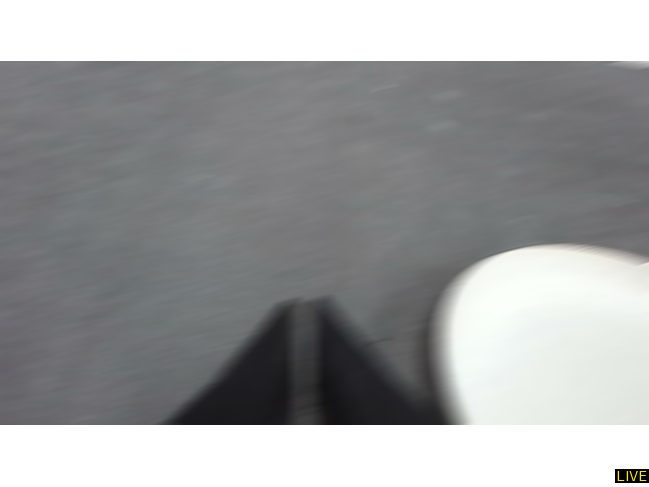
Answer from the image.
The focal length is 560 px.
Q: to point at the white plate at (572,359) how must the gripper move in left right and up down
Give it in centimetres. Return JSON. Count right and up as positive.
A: {"right_cm": 13, "up_cm": -11}
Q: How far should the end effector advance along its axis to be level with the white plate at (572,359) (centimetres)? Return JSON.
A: {"estimate_cm": 13}
